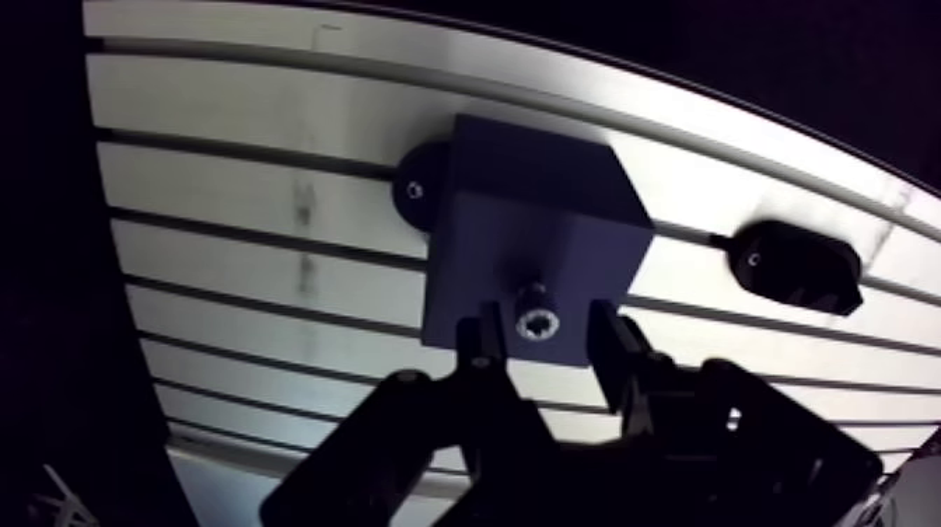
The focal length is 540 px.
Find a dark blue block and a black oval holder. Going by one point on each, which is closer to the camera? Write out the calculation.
Dark blue block: pixel (539, 210), depth ≈ 18.1 cm
Black oval holder: pixel (796, 264), depth ≈ 25.0 cm
Comparison: 18.1 < 25.0
Closer to the camera: dark blue block
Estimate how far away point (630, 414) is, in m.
0.13
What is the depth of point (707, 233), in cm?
27.4
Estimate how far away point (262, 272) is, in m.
0.29
